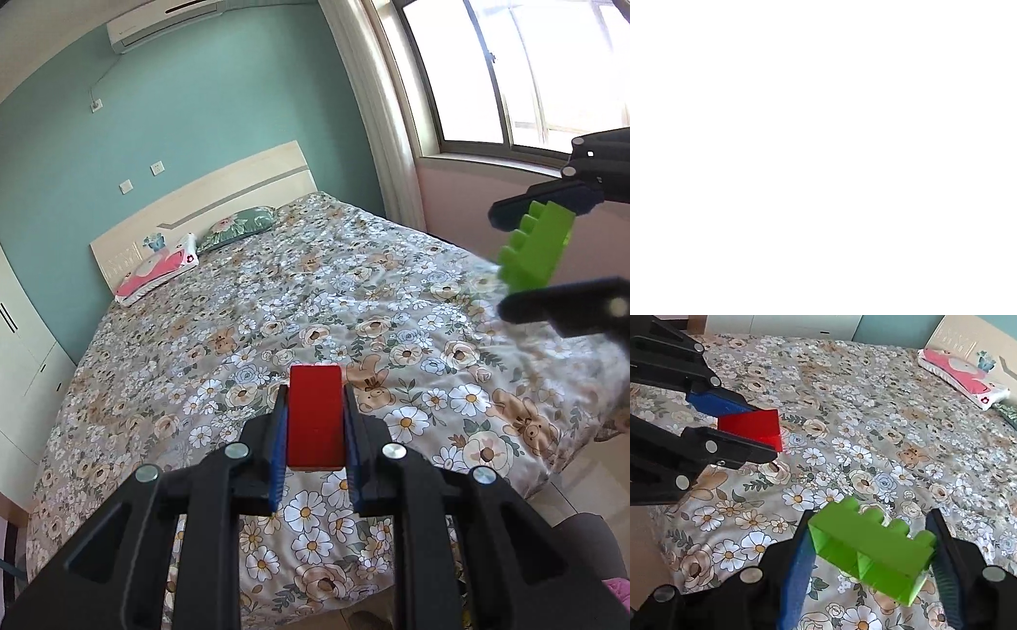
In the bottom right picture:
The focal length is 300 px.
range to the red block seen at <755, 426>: 0.18 metres
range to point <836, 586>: 0.54 metres
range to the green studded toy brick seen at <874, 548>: 0.10 metres
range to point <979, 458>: 1.15 metres
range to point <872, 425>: 1.04 metres
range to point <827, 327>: 2.64 metres
